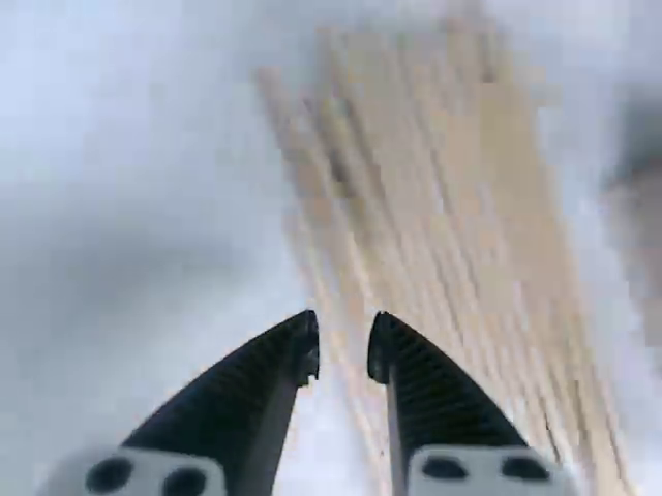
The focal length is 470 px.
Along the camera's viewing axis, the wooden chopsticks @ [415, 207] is 185 mm out.
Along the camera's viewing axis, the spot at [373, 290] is 182 mm out.
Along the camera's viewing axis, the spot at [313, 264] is 179 mm out.
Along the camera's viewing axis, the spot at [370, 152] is 183 mm out.
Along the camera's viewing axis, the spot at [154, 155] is 171 mm out.
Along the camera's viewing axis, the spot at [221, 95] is 175 mm out.
